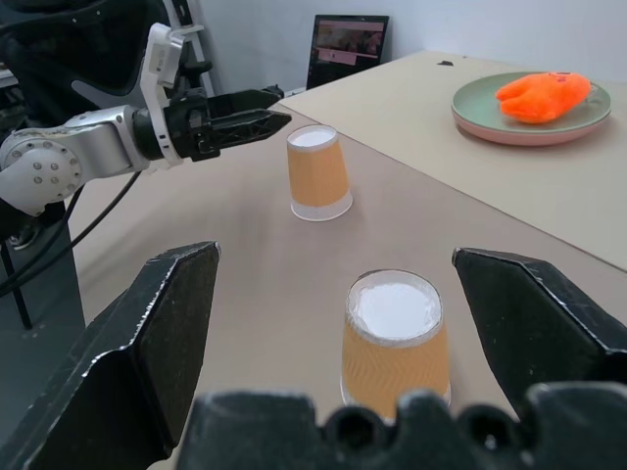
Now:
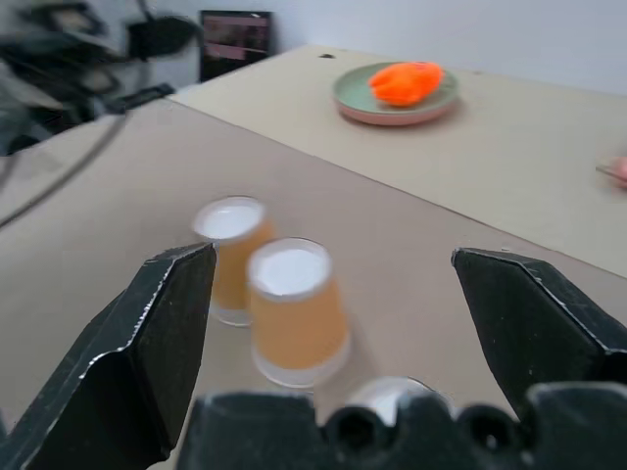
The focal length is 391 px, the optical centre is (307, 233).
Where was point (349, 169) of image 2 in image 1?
[464, 193]
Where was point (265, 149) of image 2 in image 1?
[371, 162]
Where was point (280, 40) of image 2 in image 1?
[395, 46]
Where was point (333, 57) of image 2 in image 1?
[452, 64]
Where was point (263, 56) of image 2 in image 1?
[375, 62]
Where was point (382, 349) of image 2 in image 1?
hidden
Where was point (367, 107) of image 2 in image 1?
[491, 122]
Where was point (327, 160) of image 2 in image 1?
[439, 179]
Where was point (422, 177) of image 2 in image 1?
[555, 210]
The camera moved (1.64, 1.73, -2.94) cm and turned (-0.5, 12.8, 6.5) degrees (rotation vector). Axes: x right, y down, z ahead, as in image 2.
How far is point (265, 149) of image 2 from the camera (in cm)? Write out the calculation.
In image 1: (371, 162)
Lens distortion: small
Corrected for the turn = (371, 162) rotated by (0.5, -12.8, -6.5) degrees = (275, 157)
Shift in x = 275 - 265 = 10 px
Pixels from centre = 275 - 307 = -32 px
Depth = (focal length * move right - pixels from centre * move ahead) / shift = (391 * 1.64 - (-32) * (-2.94)) / 10 = (641.24 - 94.08) / 10 = 547.16 / 10 = 54.7 cm
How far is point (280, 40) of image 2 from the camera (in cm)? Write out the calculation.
In image 1: (395, 46)
Lens distortion: small
Corrected for the turn = (395, 46) rotated by (0.5, -12.8, -6.5) degrees = (285, 42)
Shift in x = 285 - 280 = 5 px, too small to triangulate
Depth by eye ≈ 95.0 cm
